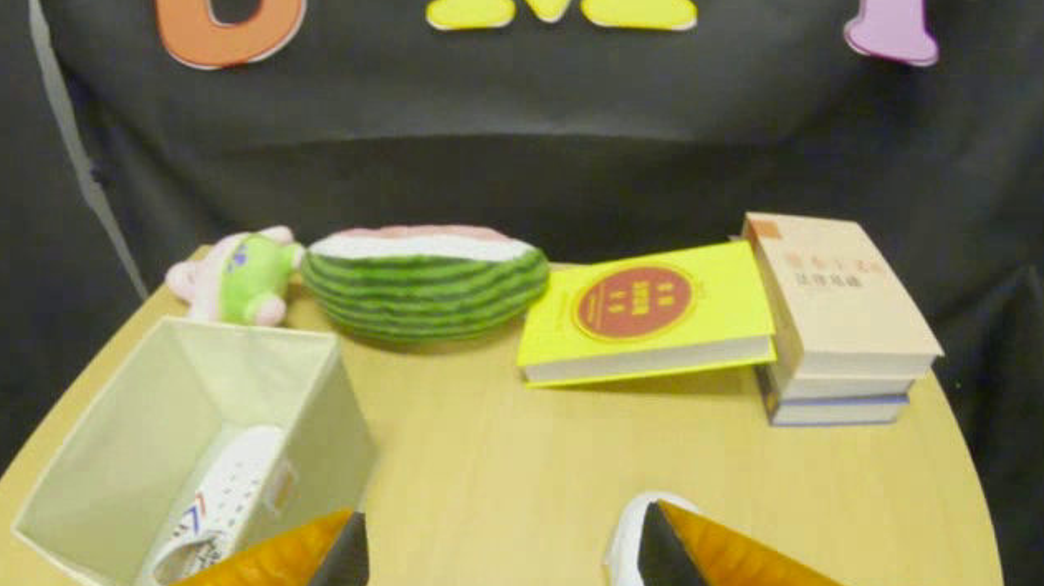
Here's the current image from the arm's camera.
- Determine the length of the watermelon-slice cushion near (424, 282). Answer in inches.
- 10.9 inches.
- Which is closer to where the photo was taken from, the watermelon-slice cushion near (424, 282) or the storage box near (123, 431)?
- The storage box.
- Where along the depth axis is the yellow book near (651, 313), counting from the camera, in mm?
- 544 millimetres.
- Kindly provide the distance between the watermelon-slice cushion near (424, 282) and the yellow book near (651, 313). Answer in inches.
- 9.4 inches.
